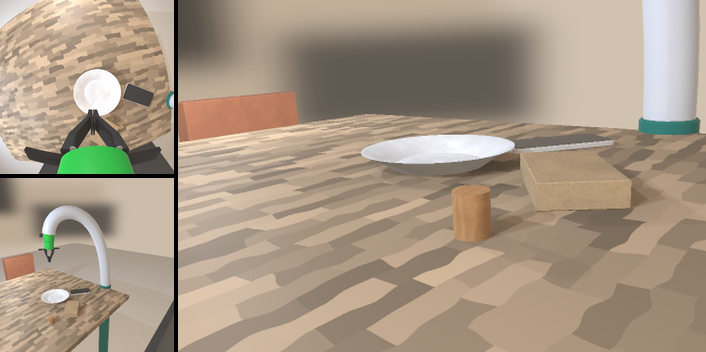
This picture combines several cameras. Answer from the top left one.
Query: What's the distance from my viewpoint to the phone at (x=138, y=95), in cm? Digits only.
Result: 40
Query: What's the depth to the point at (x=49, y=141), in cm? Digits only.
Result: 47
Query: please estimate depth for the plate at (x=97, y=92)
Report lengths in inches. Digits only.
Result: 16
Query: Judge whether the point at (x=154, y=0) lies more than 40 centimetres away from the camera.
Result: Yes.
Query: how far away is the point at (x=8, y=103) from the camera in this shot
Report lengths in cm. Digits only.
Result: 46
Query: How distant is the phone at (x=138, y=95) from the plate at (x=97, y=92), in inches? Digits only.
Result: 7
